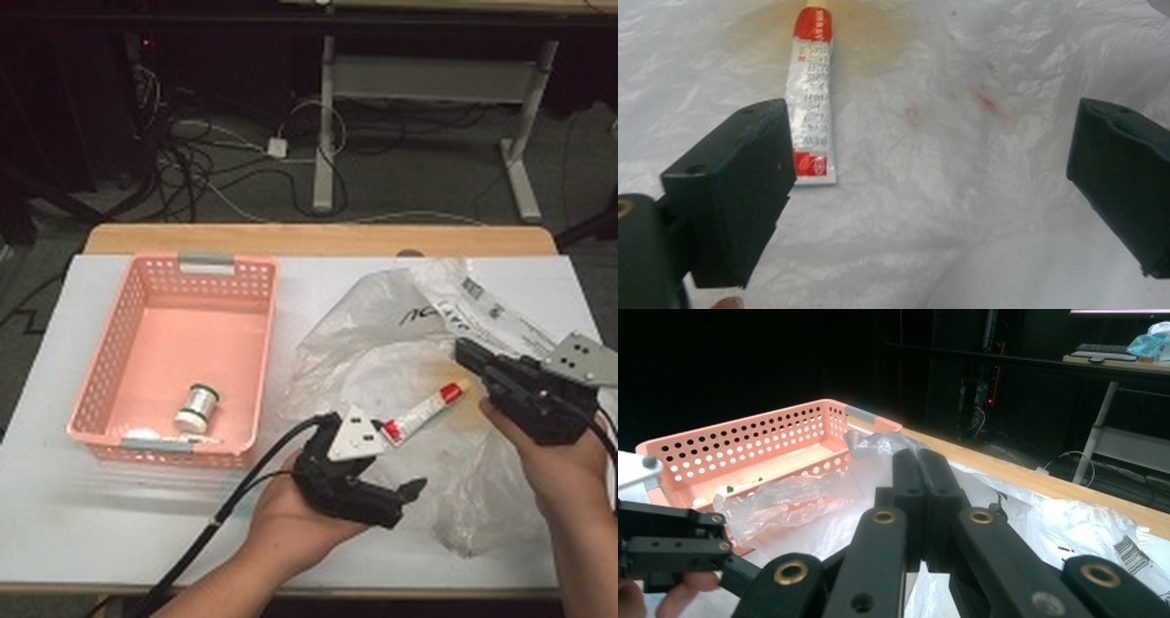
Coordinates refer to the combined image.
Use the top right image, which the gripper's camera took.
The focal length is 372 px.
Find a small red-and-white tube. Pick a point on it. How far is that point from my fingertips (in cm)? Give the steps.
Where the fingertips would meet: at (930, 129), depth ≈ 10.8 cm
Small red-and-white tube: at (811, 94), depth ≈ 19.6 cm
Ahead = object depth - fingertip depth = 19.6 - 10.8 = 8.8 cm
Right of the fingertips ≈ -5.9 cm
Down from the fingertips ≈ -2.2 cm
Total distance = sqrt(ahead^2 + right^2 + down^2) = sqrt(8.8^2 + (-5.9)^2 + (-2.2)^2) = 10.8 cm
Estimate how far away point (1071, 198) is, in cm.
18.1
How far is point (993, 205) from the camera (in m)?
0.176
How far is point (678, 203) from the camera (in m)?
0.069
